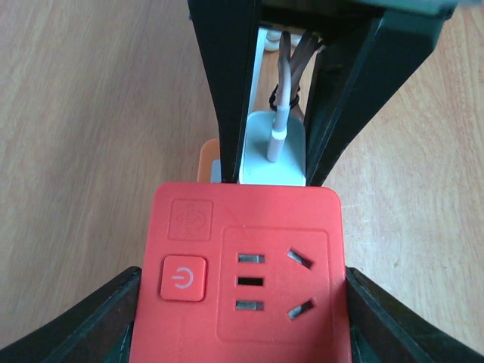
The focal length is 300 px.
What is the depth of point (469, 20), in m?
0.26
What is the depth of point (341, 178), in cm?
20.2
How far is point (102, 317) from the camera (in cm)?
6.6
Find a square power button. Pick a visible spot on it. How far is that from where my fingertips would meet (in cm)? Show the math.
Where the fingertips would meet: pixel (241, 284), depth ≈ 9.5 cm
Square power button: pixel (184, 271), depth ≈ 8.3 cm
Ahead = object depth - fingertip depth = 8.3 - 9.5 = -1.2 cm
Right of the fingertips ≈ -1.6 cm
Down from the fingertips ≈ -0.8 cm
Distance = sqrt(ahead^2 + right^2 + down^2) = sqrt((-1.2)^2 + (-1.6)^2 + (-0.8)^2) = 2.2 cm
